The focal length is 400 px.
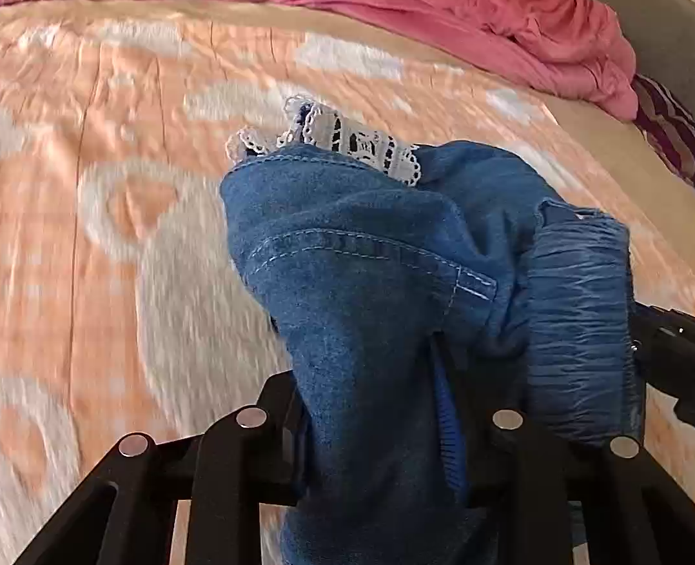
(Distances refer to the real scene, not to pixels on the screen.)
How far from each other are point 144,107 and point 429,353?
12.93 inches

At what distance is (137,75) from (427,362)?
390 millimetres

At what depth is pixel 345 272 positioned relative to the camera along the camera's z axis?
0.363 ft

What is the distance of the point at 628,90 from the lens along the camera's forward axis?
33.70 inches

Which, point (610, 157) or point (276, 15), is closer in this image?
point (276, 15)

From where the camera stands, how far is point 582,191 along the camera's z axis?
1.471 ft

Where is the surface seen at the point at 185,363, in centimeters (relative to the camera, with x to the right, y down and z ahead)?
(-8.4, 4.3, 19.2)

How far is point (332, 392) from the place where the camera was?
3.71 inches

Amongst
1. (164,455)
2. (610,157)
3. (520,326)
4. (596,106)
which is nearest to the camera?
(164,455)

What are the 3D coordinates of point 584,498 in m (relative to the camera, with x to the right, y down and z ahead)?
(0.049, 0.048, 0.064)

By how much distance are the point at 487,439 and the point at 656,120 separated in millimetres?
1356

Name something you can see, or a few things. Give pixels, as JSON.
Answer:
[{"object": "bedspread", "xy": [29, 182]}]

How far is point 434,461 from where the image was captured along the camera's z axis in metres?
0.096

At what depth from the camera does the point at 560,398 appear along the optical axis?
0.351 feet

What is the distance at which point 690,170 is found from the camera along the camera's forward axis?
78.1 cm

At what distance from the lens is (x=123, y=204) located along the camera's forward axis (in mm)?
232

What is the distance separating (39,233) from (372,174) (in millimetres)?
219

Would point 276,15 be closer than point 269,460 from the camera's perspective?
No
